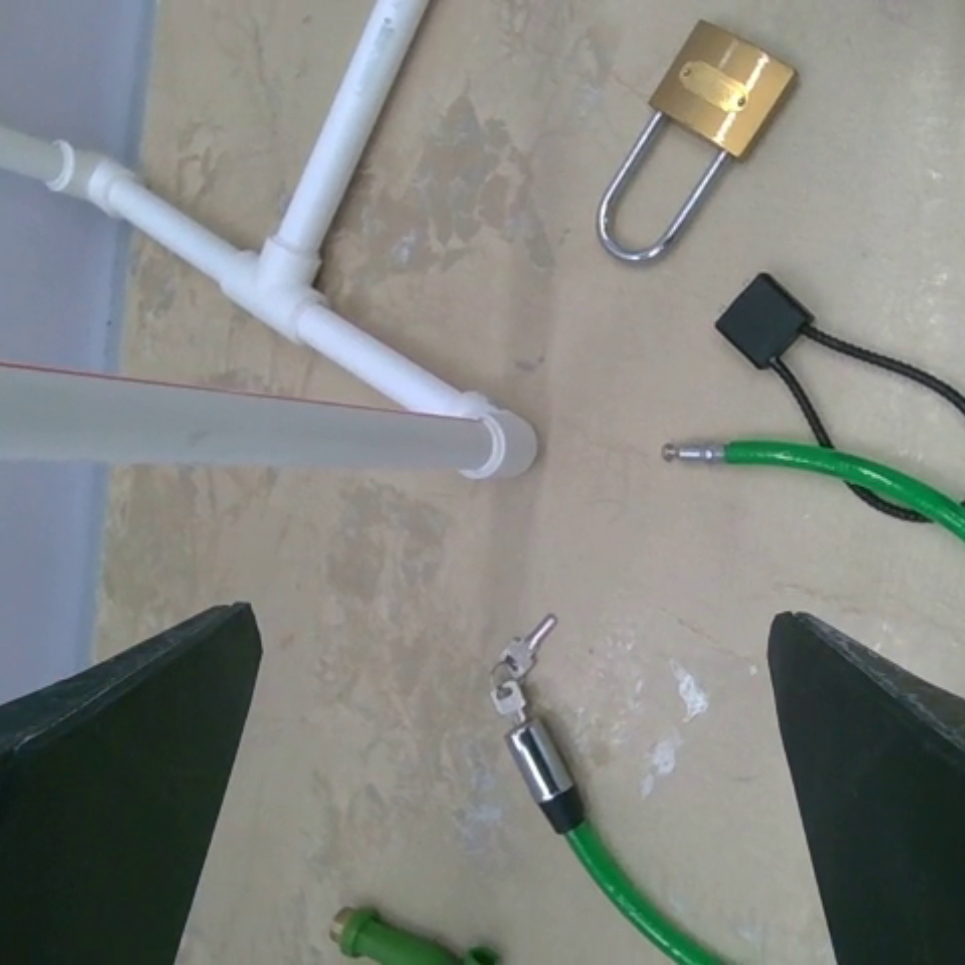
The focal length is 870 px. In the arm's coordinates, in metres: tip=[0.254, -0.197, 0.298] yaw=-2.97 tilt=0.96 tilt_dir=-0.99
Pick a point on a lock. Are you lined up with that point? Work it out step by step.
Lock: pixel (716, 95)
Where the gripper would land if it went straight down: (833, 548)
Error right in the image ≈ -0.050 m
Error up in the image ≈ 0.212 m
Image right, in the arm's axes = (cos(yaw), sin(yaw)) = (cos(-2.97), sin(-2.97)) = (-0.985, -0.171)
Image up, in the arm's axes = (-sin(yaw), cos(yaw)) = (0.171, -0.985)
Move = error right * image right + error up * image up = -0.050 * (-0.985, -0.171) + 0.212 * (0.171, -0.985) = (0.086, -0.200) m
New position = tip + move = (0.254, -0.197) + (0.086, -0.200) = (0.340, -0.397) m
Length of the move = sqrt(0.086^2 + (-0.200)^2) = 0.218 m
Lined up (within 0.02 m)? 0.218 >= 0.02, so no
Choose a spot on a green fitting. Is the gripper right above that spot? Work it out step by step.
Green fitting: pixel (362, 923)
Where the gripper would land if it went straight down: (833, 548)
Error right in the image ≈ -0.262 m
Error up in the image ≈ -0.231 m
Image right, in the arm's axes = (cos(yaw), sin(yaw)) = (cos(-2.97), sin(-2.97)) = (-0.985, -0.171)
Image up, in the arm's axes = (-sin(yaw), cos(yaw)) = (0.171, -0.985)
Move = error right * image right + error up * image up = -0.262 * (-0.985, -0.171) + (-0.231) * (0.171, -0.985) = (0.219, 0.272) m
New position = tip + move = (0.254, -0.197) + (0.219, 0.272) = (0.473, 0.075) m
Length of the move = sqrt(0.219^2 + 0.272^2) = 0.349 m
Lined up (within 0.02 m)? 0.349 >= 0.02, so no
